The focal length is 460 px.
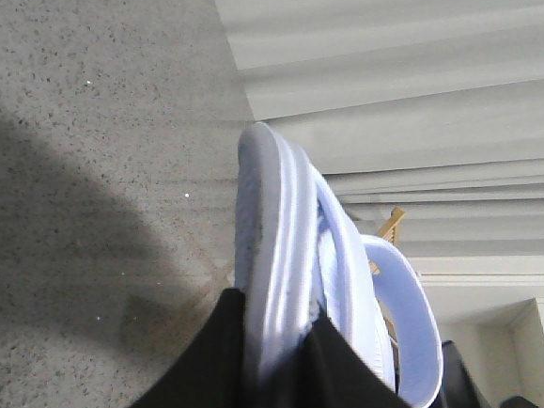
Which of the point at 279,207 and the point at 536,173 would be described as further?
the point at 536,173

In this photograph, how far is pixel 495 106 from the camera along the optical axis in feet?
2.52

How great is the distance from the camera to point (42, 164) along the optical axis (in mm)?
265

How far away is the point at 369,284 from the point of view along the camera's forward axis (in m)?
0.16

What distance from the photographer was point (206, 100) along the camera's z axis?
54.9 centimetres

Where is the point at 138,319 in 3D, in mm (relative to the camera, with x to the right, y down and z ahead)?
(-107, 92, 373)

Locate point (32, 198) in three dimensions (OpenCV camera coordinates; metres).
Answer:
(-0.132, -0.003, 0.256)

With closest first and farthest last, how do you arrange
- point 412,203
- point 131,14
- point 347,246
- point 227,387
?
point 227,387 → point 347,246 → point 131,14 → point 412,203

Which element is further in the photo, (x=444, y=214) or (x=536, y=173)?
(x=444, y=214)

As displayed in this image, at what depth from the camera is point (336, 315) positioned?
5.79 inches

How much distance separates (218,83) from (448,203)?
2.216 ft

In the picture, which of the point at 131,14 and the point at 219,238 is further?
the point at 219,238

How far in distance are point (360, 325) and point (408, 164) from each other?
0.82 meters

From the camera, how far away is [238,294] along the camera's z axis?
0.353ft

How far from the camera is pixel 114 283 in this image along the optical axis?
1.107 feet

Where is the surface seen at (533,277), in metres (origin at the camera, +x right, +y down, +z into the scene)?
(0.723, 0.203, 1.304)

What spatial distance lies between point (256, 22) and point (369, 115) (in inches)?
10.92

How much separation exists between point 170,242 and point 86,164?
0.15m

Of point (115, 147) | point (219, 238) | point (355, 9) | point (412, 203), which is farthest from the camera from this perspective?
point (412, 203)

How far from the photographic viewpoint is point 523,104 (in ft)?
2.50

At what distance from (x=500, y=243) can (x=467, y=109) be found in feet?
1.72

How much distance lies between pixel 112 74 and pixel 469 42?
1.746 feet

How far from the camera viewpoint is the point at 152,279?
0.40 m
